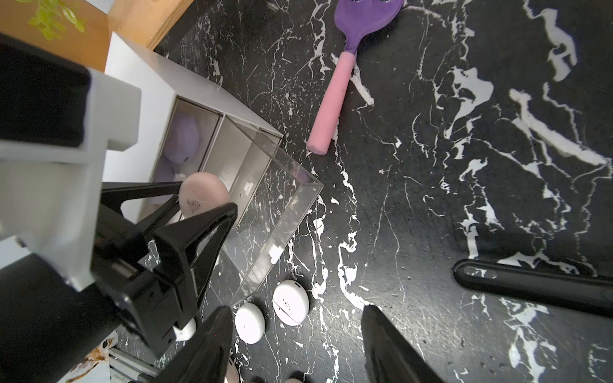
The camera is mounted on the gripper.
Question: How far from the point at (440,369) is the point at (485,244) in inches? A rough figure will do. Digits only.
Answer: 5

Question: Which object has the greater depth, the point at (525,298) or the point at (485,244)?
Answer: point at (485,244)

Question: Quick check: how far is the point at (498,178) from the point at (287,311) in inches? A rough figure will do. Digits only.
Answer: 10

